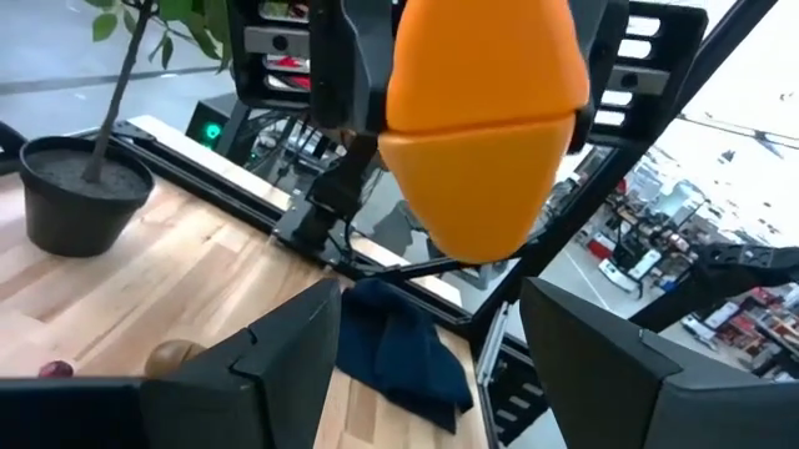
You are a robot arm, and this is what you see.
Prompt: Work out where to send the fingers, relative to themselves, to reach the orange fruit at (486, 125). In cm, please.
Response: right 1 cm, then up 5 cm, then back 1 cm

